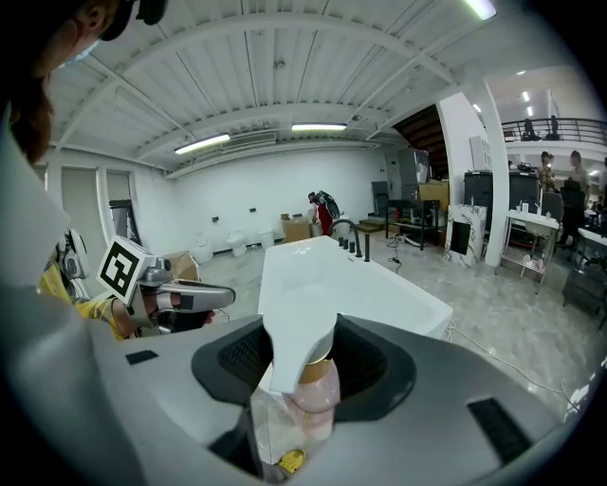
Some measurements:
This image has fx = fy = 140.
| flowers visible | no |
